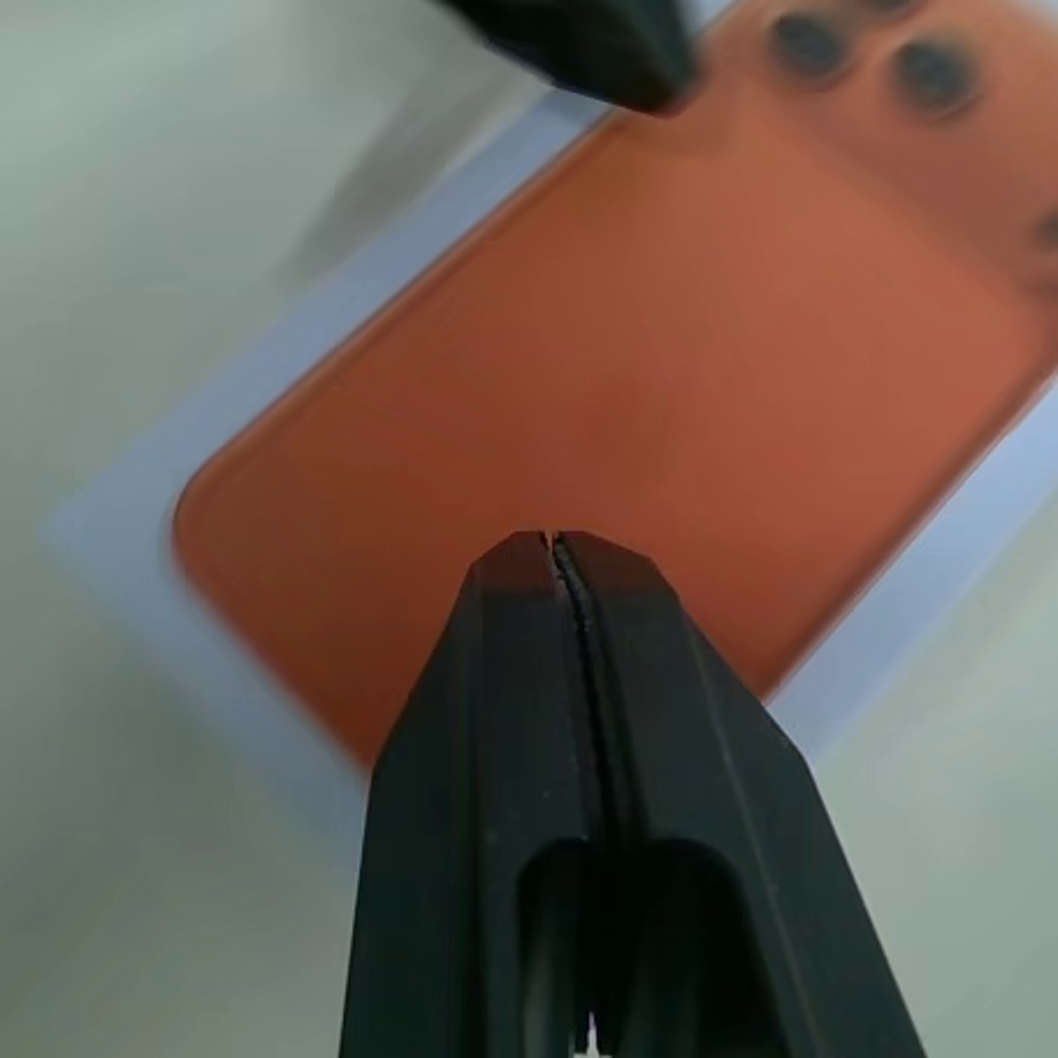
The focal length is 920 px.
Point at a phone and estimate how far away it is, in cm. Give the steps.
Pixel: (878, 100)
Edges: (541, 176), (880, 566)
Size in the image = √((880 − 541)² + (566 − 176)²) = 517 px
Real size ≈ 7.2 cm
Distance = focal length × real size ÷ size in the image = 920 × 7.2 ÷ 517 = 12.8 cm
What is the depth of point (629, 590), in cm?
7.7
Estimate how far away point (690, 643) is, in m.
0.072
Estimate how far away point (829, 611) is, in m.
0.111
